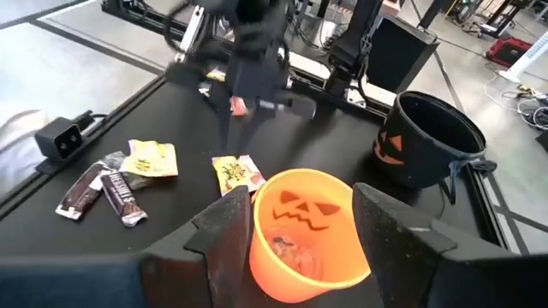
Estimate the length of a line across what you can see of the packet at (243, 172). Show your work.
Physical span ≈ 7.3 cm
Edge pixels: (217, 176), (259, 171)
Span in pixels = √((259 - 217)² + (176 - 171)²) = 42 px
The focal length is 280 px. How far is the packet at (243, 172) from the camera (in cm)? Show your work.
Depth = focal length × physical span / span in pixels = 280 × 7.3 / 42 = 48.7 cm
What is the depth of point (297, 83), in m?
0.697
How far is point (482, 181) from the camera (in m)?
0.624
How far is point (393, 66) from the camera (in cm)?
243.5
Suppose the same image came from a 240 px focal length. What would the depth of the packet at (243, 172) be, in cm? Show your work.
Depth = focal length × physical span / span in pixels = 240 × 7.3 / 42 = 41.7 cm
